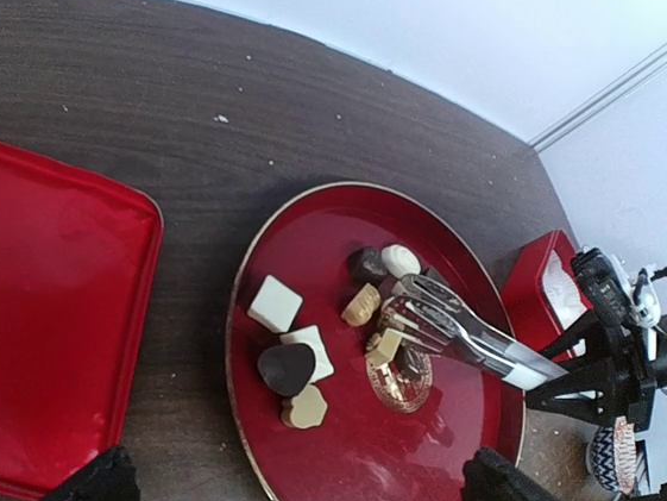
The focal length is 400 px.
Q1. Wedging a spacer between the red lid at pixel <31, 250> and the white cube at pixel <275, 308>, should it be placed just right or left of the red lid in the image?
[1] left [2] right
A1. [2]

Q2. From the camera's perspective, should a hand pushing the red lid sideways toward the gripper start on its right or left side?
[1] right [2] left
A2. [2]

